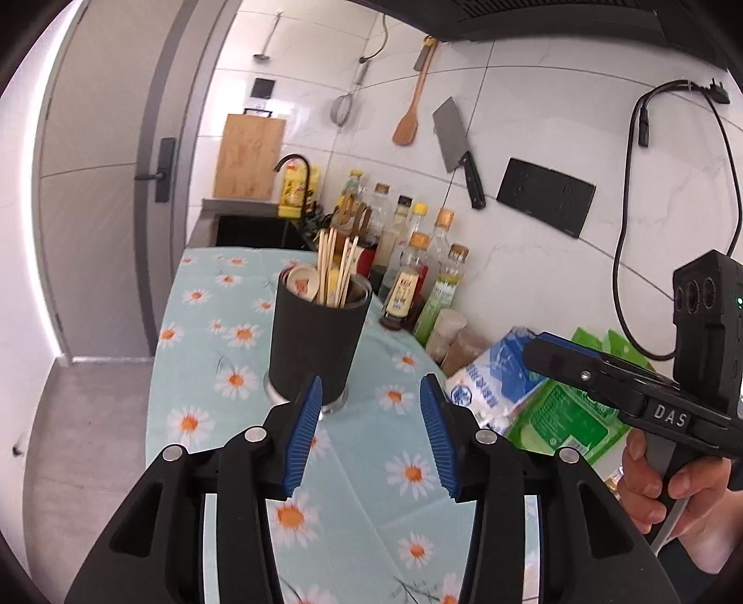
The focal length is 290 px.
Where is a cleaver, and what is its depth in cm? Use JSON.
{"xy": [447, 122], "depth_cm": 52.8}
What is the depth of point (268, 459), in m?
0.070
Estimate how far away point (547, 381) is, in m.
0.352
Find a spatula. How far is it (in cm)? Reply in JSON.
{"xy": [406, 131], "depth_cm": 66.0}
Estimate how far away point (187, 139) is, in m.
0.826
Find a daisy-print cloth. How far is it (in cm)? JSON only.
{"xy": [370, 529], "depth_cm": 23.3}
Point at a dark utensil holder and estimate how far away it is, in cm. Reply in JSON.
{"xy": [313, 338], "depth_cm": 29.3}
